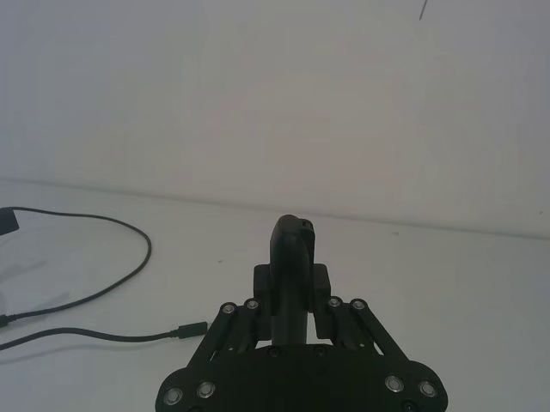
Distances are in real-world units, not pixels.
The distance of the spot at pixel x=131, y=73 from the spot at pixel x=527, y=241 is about 25.7 in.
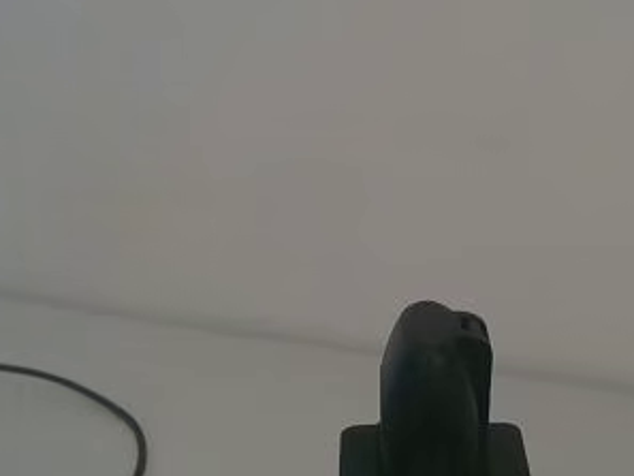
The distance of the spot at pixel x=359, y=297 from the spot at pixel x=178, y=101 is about 7.2 in.
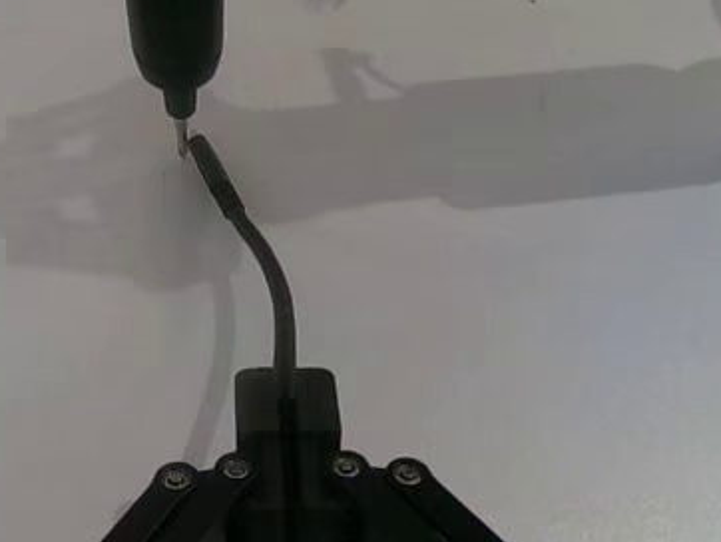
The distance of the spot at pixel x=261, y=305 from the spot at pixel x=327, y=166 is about 2.8 in.
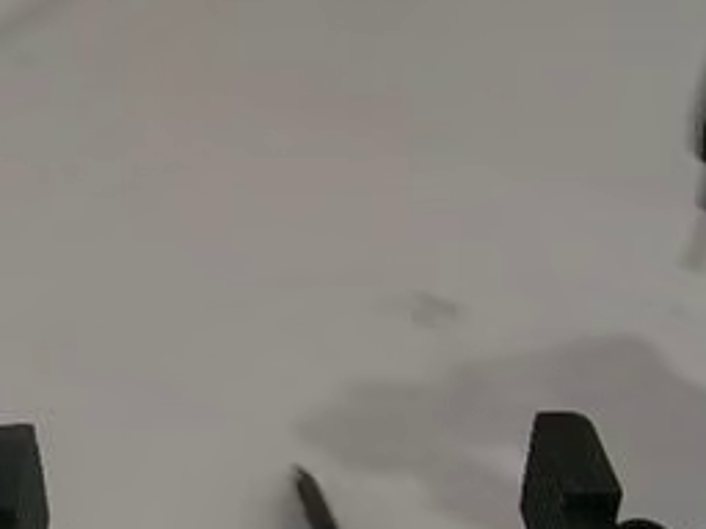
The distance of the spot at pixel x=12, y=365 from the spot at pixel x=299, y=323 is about 4.9 in.
